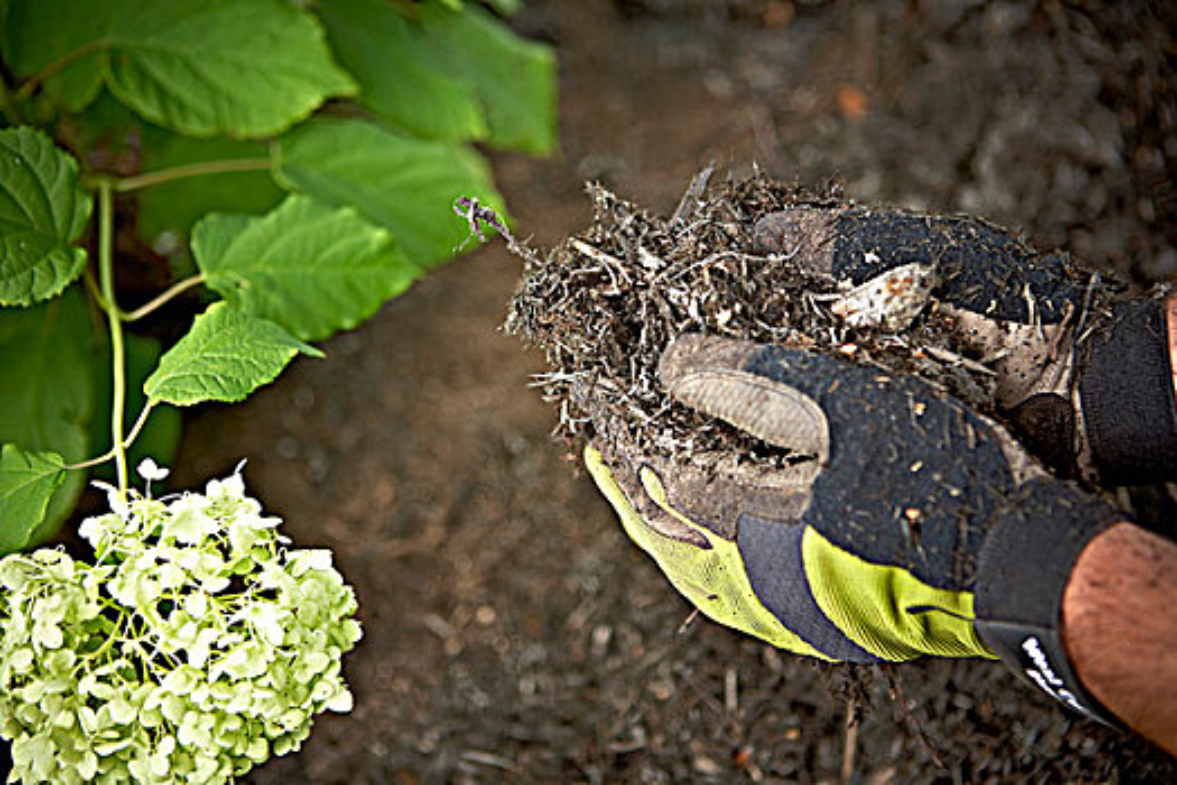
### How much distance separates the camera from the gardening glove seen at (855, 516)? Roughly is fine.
The gardening glove seen at (855, 516) has a depth from the camera of 538 mm.

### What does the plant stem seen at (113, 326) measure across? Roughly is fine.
The plant stem seen at (113, 326) has a width of 6 mm.

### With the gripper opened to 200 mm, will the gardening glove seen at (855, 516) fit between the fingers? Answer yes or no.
Yes.

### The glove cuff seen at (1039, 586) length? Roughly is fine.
In real life, the glove cuff seen at (1039, 586) is about 74 mm long.

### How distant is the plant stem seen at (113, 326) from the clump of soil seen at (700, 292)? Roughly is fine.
The distance of the clump of soil seen at (700, 292) from the plant stem seen at (113, 326) is about 284 mm.

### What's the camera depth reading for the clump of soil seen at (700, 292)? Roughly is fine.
The scene depth at the clump of soil seen at (700, 292) is 586 mm.

